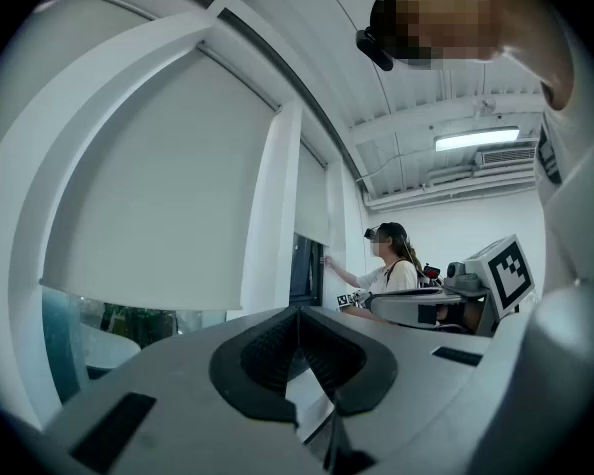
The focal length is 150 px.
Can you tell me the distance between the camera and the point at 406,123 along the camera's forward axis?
1.101 meters

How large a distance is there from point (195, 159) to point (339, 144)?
1.616 meters

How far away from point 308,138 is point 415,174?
1.850m

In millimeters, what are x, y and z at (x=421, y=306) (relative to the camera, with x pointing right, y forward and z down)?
(125, 120, 70)

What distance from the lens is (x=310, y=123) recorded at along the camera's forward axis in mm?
1140

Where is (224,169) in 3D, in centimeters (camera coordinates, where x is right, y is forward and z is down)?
(-34.1, 63.0, -32.0)

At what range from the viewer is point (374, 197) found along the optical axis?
92.19 inches

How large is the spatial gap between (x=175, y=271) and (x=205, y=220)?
0.227 metres

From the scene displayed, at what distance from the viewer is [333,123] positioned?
3.954 ft

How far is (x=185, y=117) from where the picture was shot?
46.1 cm

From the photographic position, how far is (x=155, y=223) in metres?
0.395

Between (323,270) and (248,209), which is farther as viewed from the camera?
(323,270)

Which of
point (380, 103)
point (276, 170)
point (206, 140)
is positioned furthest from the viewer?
point (380, 103)

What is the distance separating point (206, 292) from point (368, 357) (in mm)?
632

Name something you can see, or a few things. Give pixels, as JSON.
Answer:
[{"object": "ceiling light", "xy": [476, 137]}]

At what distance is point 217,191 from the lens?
0.599m

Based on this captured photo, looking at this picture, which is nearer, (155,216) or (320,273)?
(155,216)

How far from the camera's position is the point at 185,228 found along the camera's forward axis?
0.482 meters
